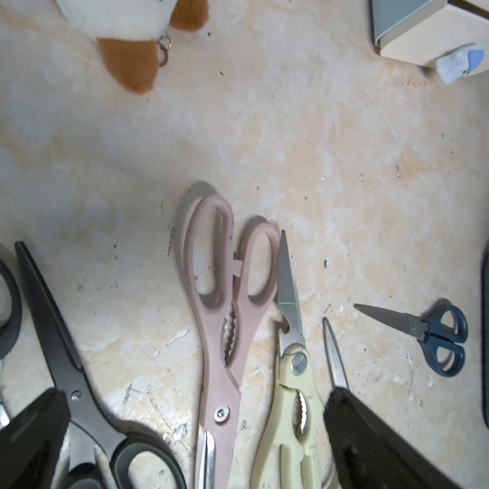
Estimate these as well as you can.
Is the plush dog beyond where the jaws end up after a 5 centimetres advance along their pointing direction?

yes

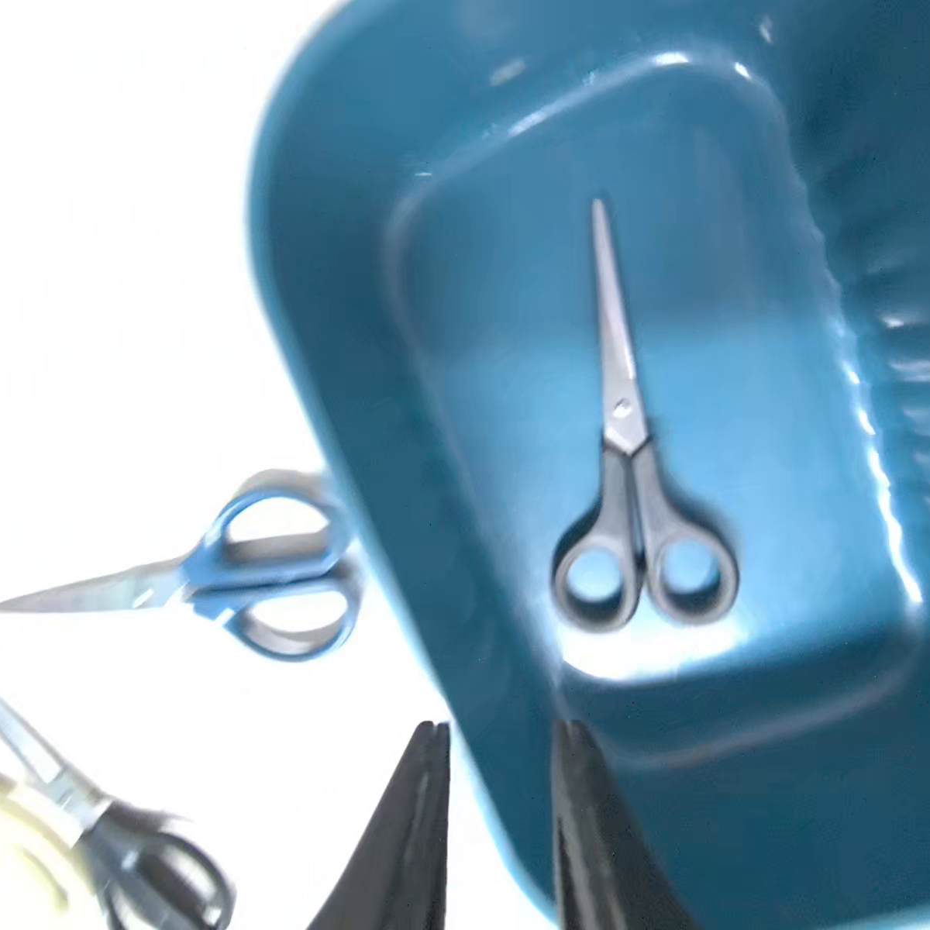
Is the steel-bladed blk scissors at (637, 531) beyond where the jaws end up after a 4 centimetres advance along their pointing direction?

yes

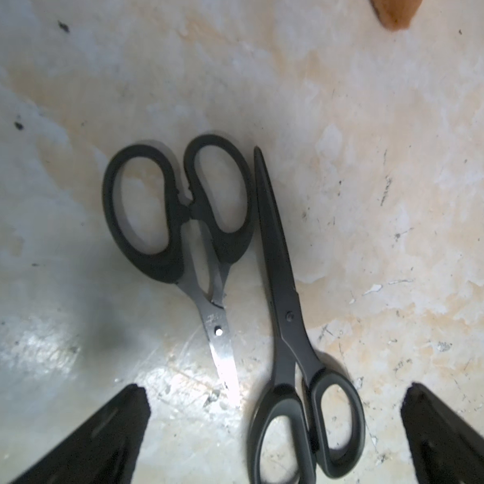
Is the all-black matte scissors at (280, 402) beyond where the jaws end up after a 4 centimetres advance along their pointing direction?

no

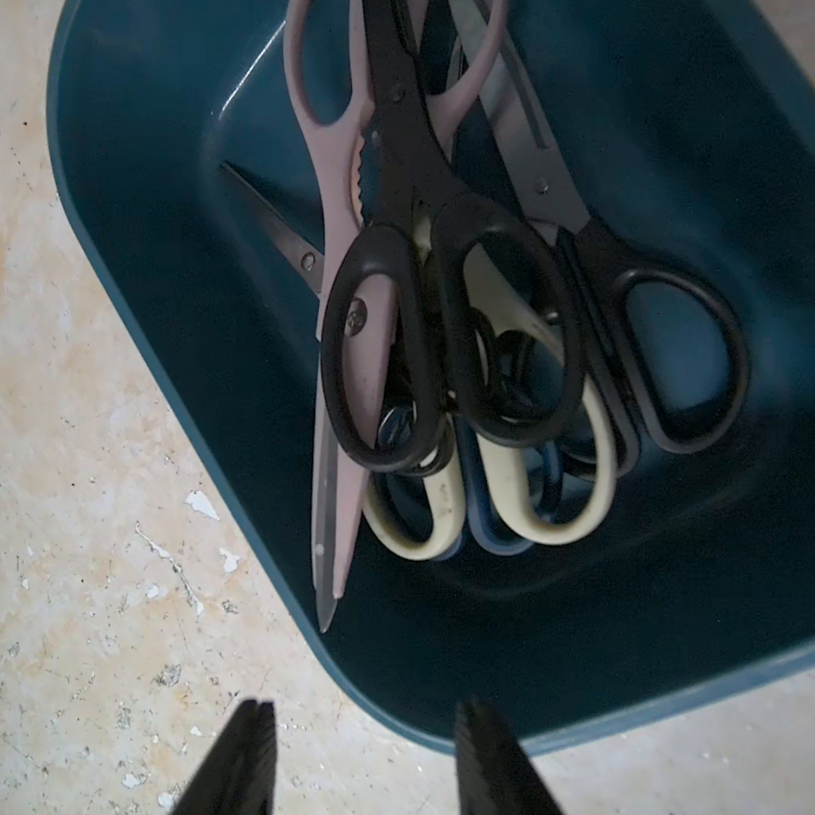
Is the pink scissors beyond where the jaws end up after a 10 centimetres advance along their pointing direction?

yes

